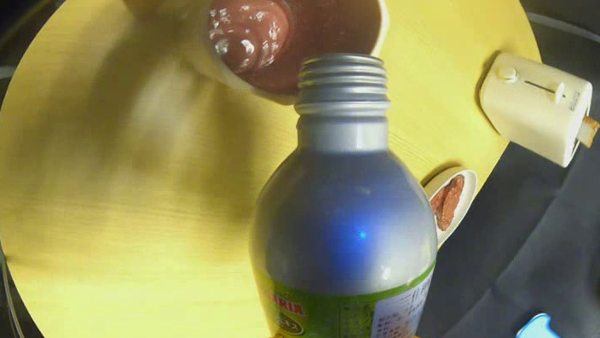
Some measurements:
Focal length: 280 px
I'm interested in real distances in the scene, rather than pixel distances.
The segment joining the spot at pixel (464,85) and the spot at pixel (345,121) has a length of 38 centimetres.
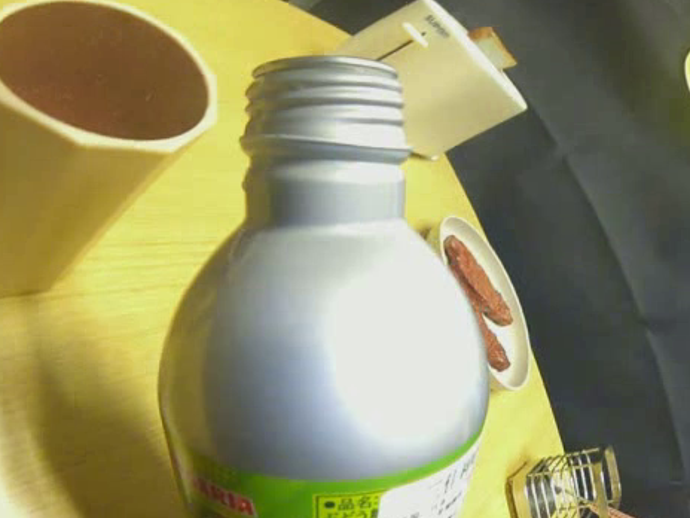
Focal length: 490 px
The segment joining the cup at (60,142) and the small dish at (510,349) has a length of 50 centimetres.
